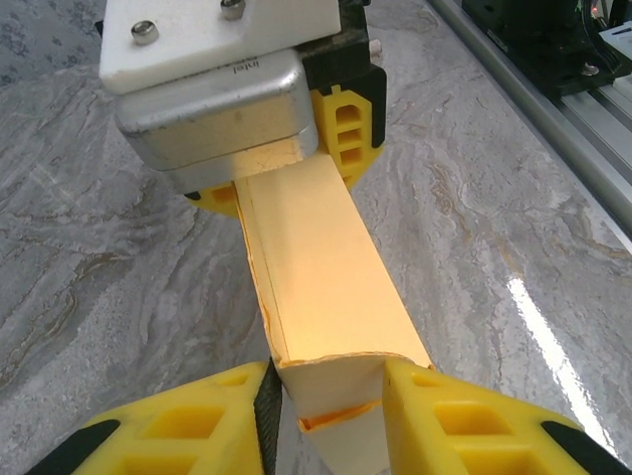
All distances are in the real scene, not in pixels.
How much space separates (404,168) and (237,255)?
0.465 feet

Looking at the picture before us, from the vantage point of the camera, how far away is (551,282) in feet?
0.728

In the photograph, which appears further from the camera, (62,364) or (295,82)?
(62,364)

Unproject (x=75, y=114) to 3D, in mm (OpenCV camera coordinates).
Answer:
(-289, -148, 475)

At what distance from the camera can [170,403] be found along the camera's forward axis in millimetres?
70

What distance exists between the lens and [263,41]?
7.9 cm

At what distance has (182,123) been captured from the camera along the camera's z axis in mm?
82

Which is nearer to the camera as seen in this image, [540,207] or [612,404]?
[612,404]

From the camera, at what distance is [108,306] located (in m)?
0.281

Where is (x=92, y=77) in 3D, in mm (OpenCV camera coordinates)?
(-299, -214, 528)

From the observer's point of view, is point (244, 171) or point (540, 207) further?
point (540, 207)

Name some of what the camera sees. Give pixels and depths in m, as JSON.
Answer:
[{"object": "box", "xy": [319, 266], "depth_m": 0.115}, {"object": "rail", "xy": [560, 105], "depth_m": 0.312}]

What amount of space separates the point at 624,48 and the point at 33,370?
1.729 ft

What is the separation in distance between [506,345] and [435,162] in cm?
14.8

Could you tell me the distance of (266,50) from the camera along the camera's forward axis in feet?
0.265

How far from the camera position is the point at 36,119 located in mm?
489

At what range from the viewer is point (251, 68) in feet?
0.266

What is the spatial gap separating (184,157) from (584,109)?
33.2 cm
